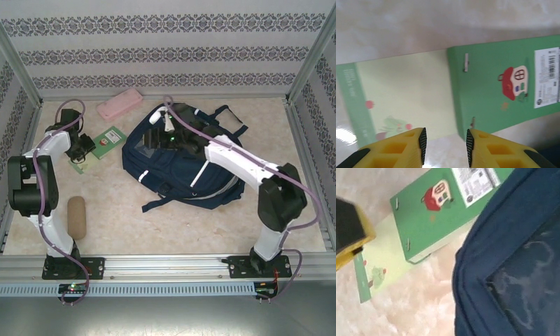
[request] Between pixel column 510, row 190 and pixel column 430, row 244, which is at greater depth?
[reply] Pixel column 430, row 244
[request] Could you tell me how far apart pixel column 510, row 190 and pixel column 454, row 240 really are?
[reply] 13.1 centimeters
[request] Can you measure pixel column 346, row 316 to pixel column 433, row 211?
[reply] 18.6 centimeters
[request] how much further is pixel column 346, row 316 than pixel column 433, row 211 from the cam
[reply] 6.7 centimeters
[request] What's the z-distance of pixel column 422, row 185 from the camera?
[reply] 38.0 centimeters
